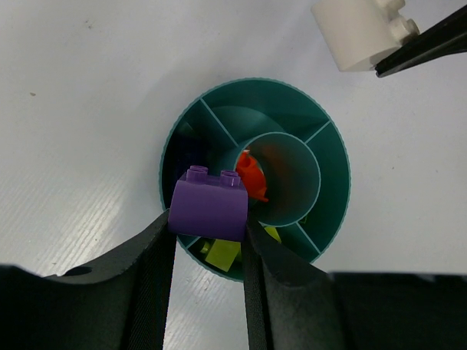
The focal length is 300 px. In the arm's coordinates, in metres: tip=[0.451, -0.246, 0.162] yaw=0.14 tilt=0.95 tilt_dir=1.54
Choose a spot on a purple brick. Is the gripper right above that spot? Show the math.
Purple brick: at (208, 206)
Going straight down, the gripper lands at: (208, 214)
Error right in the picture: about -0.003 m
Error up in the picture: about 0.006 m
Picture right, in the arm's axes = (cos(yaw), sin(yaw)) = (cos(0.14), sin(0.14)) = (0.990, 0.140)
Picture up, in the arm's axes = (-sin(yaw), cos(yaw)) = (-0.140, 0.990)
Move = error right * picture right + error up * picture up = -0.003 * (0.990, 0.140) + 0.006 * (-0.140, 0.990) = (-0.004, 0.006) m
Target = tip + move = (0.451, -0.246) + (-0.004, 0.006) = (0.447, -0.240) m
Length of the move = sqrt((-0.004)^2 + 0.006^2) = 0.007 m
Lined up (within 0.02 m)? 0.007 < 0.02, so yes
